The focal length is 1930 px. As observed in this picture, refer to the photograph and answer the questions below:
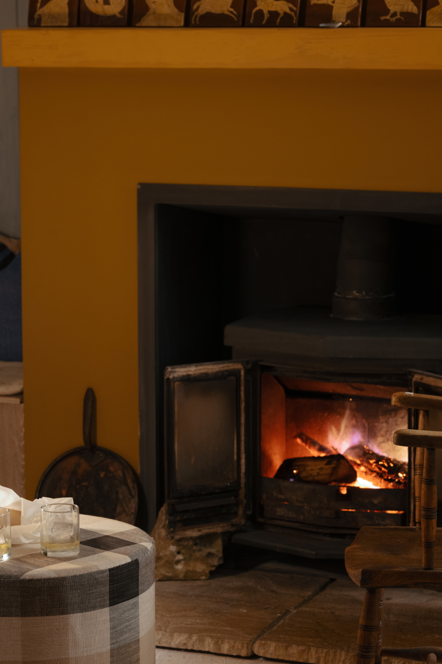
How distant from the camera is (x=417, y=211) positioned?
5.31 meters

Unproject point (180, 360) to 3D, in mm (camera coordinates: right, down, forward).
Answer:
(-131, 93, 6220)

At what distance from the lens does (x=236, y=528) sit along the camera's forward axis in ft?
19.9

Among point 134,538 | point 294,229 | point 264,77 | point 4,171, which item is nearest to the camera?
point 134,538

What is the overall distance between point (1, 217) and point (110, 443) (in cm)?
188

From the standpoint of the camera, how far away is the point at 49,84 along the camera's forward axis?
19.6 feet

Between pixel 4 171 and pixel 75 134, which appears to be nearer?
pixel 75 134

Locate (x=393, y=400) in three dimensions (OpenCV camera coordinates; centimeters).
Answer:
(38, 15, 430)

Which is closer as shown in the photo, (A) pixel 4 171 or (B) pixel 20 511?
(B) pixel 20 511

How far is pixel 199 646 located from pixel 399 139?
4.85ft

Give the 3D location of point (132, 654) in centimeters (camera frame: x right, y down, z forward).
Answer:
(-17, 60, 363)

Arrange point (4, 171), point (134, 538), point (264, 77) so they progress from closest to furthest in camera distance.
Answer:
point (134, 538) → point (264, 77) → point (4, 171)

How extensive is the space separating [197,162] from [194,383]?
2.19 feet

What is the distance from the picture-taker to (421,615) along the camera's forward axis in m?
5.34

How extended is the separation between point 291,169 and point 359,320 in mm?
592

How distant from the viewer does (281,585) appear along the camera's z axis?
5.80 metres

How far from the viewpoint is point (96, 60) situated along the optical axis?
5.62 meters

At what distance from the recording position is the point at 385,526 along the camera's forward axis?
4692 millimetres

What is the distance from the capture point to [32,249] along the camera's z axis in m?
6.16

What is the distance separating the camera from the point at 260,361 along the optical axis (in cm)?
593

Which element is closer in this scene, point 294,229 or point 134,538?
point 134,538

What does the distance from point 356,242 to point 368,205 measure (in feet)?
1.32

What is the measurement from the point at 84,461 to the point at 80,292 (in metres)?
0.55
